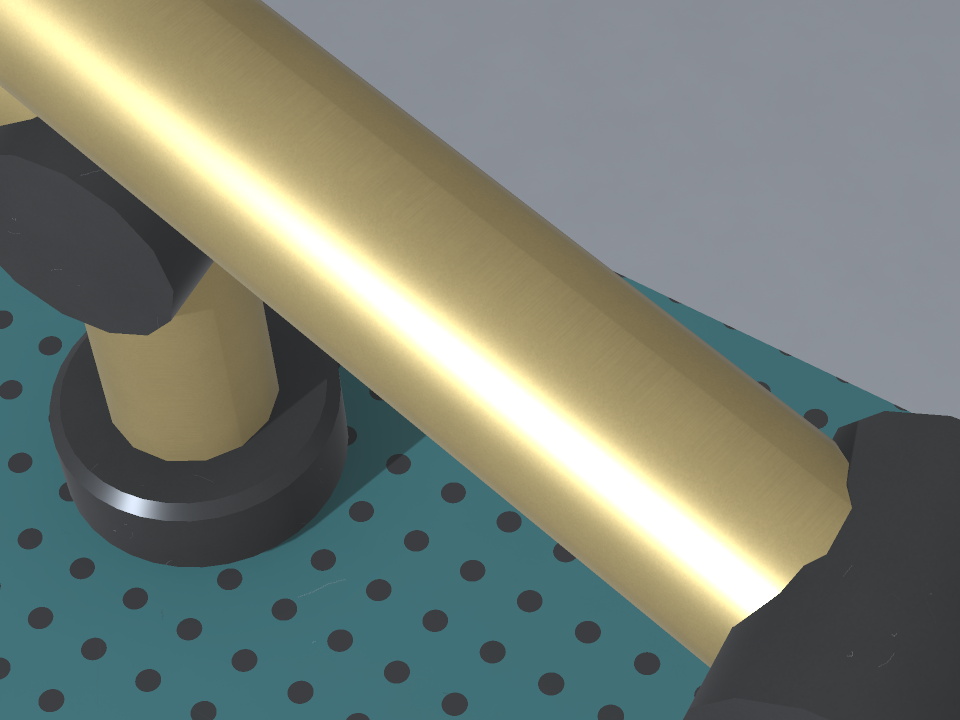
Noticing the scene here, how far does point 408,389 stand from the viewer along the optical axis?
581 millimetres

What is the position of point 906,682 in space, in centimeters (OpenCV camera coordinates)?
(8.3, 6.3, 51.6)

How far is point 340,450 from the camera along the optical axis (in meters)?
0.849

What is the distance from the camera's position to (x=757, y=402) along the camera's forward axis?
22.17 inches

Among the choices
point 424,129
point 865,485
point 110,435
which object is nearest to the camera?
point 865,485

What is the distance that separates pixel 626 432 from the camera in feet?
1.823

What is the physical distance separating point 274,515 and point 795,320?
98.2 cm

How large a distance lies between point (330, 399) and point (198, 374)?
0.199ft

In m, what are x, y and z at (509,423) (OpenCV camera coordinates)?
(0.006, 0.014, 0.566)

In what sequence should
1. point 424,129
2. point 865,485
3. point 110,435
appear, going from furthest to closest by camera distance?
point 110,435, point 424,129, point 865,485

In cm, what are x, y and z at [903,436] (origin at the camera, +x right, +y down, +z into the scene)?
(8.8, 1.6, 55.4)

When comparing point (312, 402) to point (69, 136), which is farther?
point (312, 402)

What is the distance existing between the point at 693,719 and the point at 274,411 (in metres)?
0.319

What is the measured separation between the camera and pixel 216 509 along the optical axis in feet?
2.677

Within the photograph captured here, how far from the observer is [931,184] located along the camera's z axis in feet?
6.006

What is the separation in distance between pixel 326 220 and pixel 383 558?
275 mm

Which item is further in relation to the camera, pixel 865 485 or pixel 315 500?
pixel 315 500

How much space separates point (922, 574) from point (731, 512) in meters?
0.042

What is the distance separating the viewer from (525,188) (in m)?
1.846

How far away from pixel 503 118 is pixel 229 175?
1.301 metres

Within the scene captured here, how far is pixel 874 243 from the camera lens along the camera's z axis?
5.915ft

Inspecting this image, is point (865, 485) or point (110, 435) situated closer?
point (865, 485)

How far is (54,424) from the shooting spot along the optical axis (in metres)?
0.838
